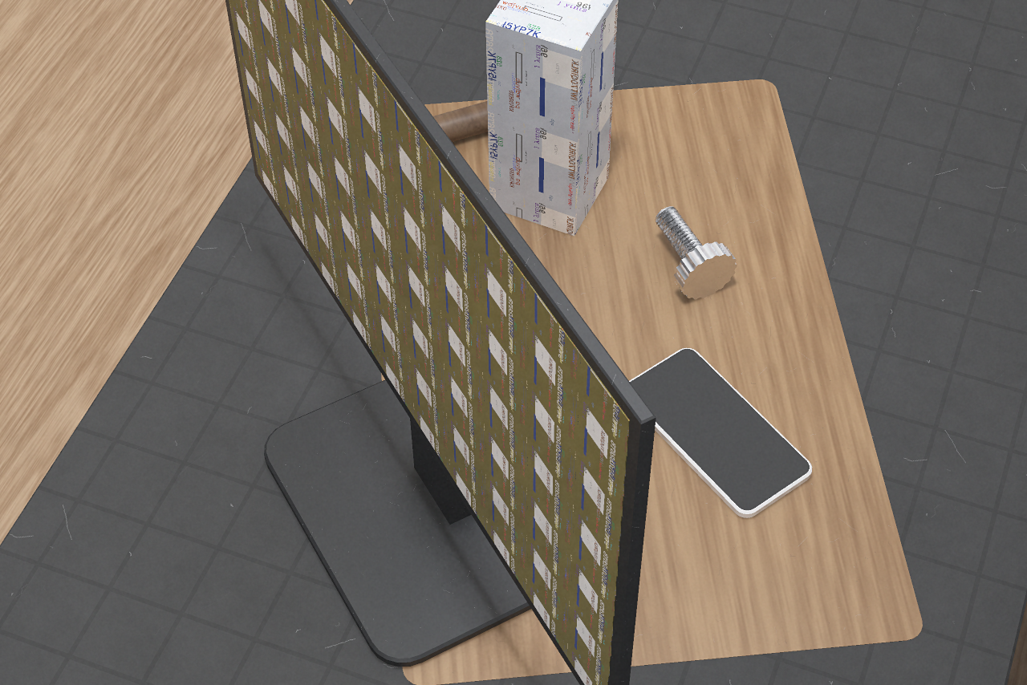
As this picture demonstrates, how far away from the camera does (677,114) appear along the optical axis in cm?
152.8

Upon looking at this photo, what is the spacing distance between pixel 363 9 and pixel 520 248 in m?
0.791

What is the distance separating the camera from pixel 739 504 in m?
1.278

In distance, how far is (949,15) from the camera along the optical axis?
5.259ft

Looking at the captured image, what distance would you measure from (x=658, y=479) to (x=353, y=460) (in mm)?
220

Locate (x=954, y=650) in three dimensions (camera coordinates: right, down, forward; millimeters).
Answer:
(297, 208, 1216)

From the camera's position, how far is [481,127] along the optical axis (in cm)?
149.8

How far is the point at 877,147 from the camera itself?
4.935ft

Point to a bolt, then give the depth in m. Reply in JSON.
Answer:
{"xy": [696, 258], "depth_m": 1.371}

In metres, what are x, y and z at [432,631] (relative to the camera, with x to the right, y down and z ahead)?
(-0.055, 0.195, 1.215)

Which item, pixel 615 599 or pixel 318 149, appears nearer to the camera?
pixel 615 599

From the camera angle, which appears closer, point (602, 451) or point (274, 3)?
point (602, 451)

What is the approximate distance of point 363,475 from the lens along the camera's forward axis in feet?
4.240

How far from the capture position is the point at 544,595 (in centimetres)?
107.5

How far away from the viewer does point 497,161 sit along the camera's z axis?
141.6cm

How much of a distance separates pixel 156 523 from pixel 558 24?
45.9 cm

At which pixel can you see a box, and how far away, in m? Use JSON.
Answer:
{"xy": [550, 107], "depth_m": 1.343}

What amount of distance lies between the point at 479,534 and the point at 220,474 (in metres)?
0.198

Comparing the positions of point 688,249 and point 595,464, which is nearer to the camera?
point 595,464
